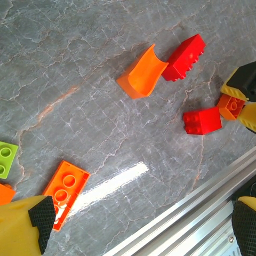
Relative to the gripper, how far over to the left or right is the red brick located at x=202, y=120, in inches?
3 right

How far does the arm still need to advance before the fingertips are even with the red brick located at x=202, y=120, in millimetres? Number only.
184

